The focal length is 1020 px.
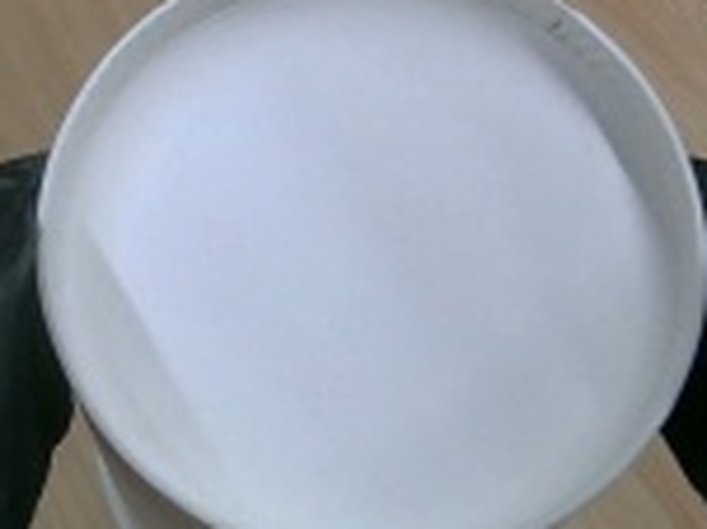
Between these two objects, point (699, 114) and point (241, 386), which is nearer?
point (241, 386)

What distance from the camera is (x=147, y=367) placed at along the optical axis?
0.080m

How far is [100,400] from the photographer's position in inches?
3.02

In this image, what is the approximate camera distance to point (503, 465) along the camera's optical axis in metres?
0.079

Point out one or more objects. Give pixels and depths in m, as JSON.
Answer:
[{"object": "top cup", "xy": [372, 245], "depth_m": 0.086}]

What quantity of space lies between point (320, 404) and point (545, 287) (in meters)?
0.021

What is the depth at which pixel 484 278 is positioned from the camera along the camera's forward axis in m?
0.085

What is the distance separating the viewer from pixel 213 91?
0.089 m

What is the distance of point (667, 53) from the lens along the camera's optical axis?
482 millimetres

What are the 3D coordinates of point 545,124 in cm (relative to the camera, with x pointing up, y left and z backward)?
(1.2, -1.6, -8.9)

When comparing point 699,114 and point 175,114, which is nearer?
point 175,114

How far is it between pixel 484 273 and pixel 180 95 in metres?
0.030

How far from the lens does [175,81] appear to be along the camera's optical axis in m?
0.089

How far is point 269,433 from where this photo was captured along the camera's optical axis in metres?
0.079

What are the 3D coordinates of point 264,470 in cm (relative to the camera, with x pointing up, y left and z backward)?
(-1.5, 0.7, -7.8)
